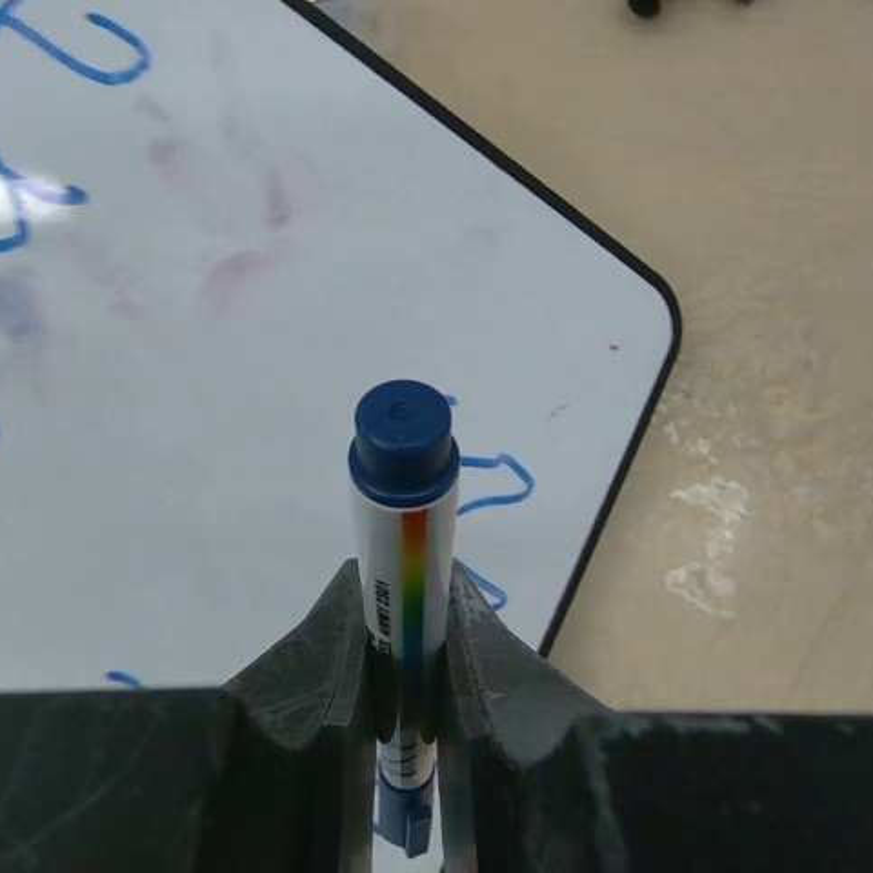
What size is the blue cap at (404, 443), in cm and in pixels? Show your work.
Actual span ≈ 1.2 cm
Endpoints: (404, 381), (404, 506)
Span in pixels = 506 - 381 = 125 px
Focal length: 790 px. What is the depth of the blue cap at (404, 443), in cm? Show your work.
Distance = focal length · actual span / span in pixels = 790 · 1.2 / 125 = 7.6 cm
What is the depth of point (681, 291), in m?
0.360
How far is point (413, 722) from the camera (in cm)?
11.0
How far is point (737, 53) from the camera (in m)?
0.374
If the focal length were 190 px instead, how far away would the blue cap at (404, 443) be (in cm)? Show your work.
Distance = focal length · actual span / span in pixels = 190 · 1.2 / 125 = 1.8 cm
